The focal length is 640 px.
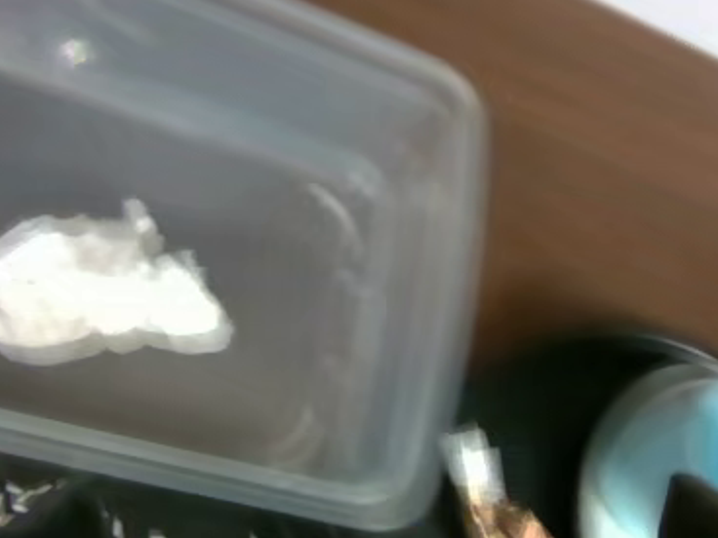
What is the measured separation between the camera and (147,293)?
284 millimetres

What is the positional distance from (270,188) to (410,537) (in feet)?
0.633

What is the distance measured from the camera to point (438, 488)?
31.0 centimetres

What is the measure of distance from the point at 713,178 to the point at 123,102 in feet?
1.352

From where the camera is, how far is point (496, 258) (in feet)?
1.239

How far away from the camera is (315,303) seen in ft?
1.083

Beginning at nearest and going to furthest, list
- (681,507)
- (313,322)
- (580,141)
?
(681,507) < (313,322) < (580,141)

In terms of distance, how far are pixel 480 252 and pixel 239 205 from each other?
0.143m

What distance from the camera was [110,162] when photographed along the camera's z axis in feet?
1.073

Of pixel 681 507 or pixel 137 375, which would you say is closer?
pixel 681 507

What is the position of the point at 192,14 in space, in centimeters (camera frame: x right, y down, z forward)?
(-7.2, -11.0, 27.8)

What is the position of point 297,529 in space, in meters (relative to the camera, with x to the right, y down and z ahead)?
(-0.027, 0.116, 0.280)

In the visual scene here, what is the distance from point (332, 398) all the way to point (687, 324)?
24.9 cm

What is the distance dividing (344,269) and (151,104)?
5.28 inches

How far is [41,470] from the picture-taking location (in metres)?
0.264

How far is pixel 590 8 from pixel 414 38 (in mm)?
169

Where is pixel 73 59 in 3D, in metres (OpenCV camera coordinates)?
(-0.144, -0.106, 0.329)

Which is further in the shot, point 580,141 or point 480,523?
point 580,141

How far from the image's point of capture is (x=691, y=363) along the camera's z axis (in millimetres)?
366

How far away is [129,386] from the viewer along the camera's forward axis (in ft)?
0.948

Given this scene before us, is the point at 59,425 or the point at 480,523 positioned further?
the point at 480,523

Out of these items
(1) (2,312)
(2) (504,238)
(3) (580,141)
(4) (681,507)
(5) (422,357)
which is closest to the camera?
(4) (681,507)

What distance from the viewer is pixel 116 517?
0.873 feet
